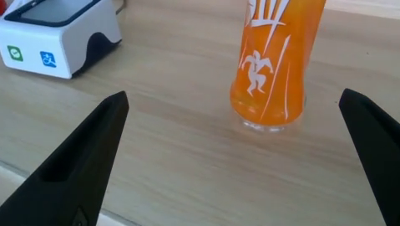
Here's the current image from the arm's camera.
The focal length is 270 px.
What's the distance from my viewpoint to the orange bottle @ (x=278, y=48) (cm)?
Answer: 18 centimeters.
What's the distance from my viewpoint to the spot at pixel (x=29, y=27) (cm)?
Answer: 30 centimeters.
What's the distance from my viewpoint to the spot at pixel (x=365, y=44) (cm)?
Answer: 38 centimeters.
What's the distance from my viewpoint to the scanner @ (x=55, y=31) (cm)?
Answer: 29 centimeters.
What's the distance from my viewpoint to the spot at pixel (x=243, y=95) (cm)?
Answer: 22 centimeters.
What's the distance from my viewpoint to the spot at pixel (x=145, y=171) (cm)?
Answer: 23 centimeters.
